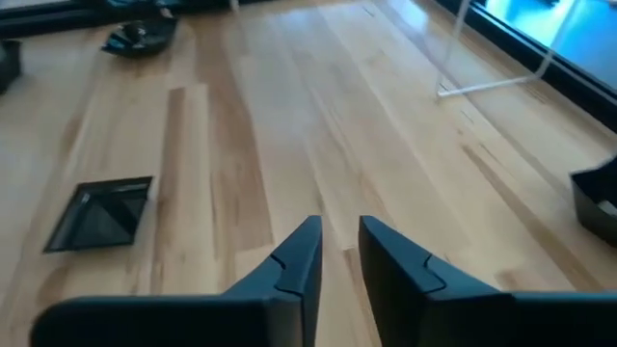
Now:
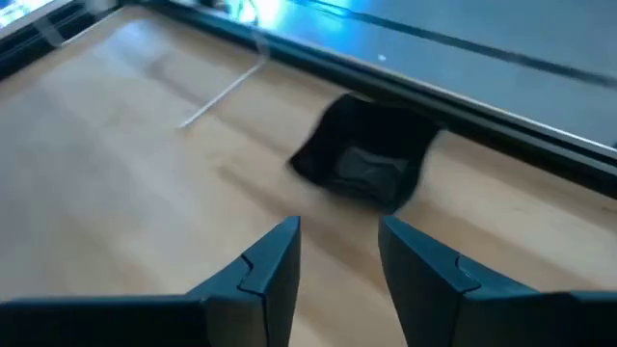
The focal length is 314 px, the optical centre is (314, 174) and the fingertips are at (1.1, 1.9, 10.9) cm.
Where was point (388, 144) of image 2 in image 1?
out of view
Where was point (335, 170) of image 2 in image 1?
[599, 205]
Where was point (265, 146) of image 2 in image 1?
[515, 149]
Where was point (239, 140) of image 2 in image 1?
[492, 132]
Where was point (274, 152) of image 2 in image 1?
[524, 159]
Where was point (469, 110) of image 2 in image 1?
out of view
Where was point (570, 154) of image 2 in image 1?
out of view
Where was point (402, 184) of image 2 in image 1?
out of view
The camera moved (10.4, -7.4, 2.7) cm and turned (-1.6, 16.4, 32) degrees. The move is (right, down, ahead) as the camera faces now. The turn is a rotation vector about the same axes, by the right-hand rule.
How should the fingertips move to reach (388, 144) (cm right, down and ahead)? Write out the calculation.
Same point in image 1: out of view, so can't triangulate
Depth ~ 24.7 cm
Right of the camera = (x - centre x) * depth / focal length = (388 - 314) * 24.7 / 314 = 5.8 cm
Down from the camera = (y - centre y) * depth / focal length = (144 - 174) * 24.7 / 314 = -2.4 cm
From the fingertips = (right, down, depth) - fingertips = (5.8, -2.4, 24.7) - (1.1, 1.9, 10.9) = (4.7, -4.3, 13.8) cm
Between the fingers? no
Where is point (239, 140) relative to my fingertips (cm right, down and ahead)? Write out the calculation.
Same point in image 1: (492, 132)
Lens distortion: small
With the camera's turn undone = (492, 132) rotated by (1.6, -16.4, -32) degrees = (347, 70)
Shift in x = 347 - 239 = 108 px
Pixels from centre = 347 - 314 = 33 px
Depth = (focal length * move right - pixels from centre * move ahead) / shift = (314 * 10.4 - 33 * 2.7) / 108 = (3265.6 - 89.1) / 108 = 3176.5 / 108 = 29.4 cm
Right of the camera = (x - centre x) * depth / focal length = (239 - 314) * 29.4 / 314 = -7.0 cm
Down from the camera = (y - centre y) * depth / focal length = (140 - 174) * 29.4 / 314 = -3.2 cm
From the fingertips = (right, down, depth) - fingertips = (-7.0, -3.2, 29.4) - (1.1, 1.9, 10.9) = (-8.1, -5.1, 18.5) cm
Between the fingers? no
